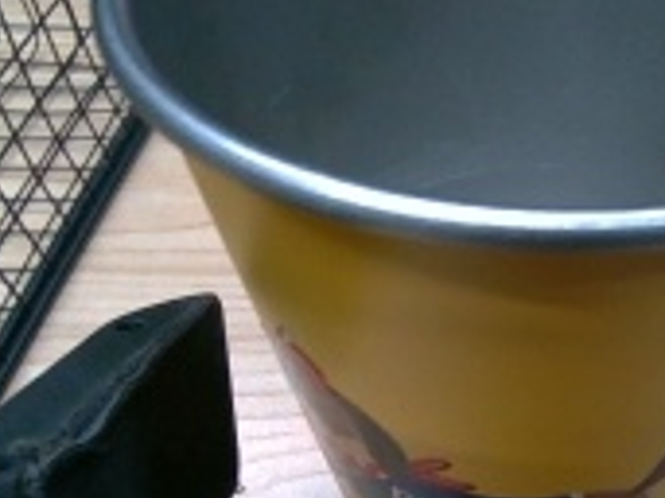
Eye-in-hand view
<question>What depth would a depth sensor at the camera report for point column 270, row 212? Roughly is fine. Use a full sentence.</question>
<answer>The depth of point column 270, row 212 is 0.07 metres.</answer>
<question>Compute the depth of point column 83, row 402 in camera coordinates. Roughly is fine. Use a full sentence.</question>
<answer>The picture puts point column 83, row 402 at a depth of 0.07 metres.</answer>
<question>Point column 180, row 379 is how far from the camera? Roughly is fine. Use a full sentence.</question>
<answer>From the viewpoint of this photo, point column 180, row 379 is 0.08 metres away.</answer>
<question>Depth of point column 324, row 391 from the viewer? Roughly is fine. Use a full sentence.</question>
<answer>In this image, the depth of point column 324, row 391 is roughly 0.09 metres.</answer>
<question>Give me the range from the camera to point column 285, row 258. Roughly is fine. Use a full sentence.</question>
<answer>Measured from the camera, point column 285, row 258 is 0.07 metres away.</answer>
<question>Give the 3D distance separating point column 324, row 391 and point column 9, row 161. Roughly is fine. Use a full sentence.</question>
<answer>In the real scene, point column 324, row 391 and point column 9, row 161 are separated by 0.19 metres, point to point.</answer>
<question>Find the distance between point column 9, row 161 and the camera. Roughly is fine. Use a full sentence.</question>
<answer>Looking through the camera, point column 9, row 161 is about 0.26 metres away.</answer>
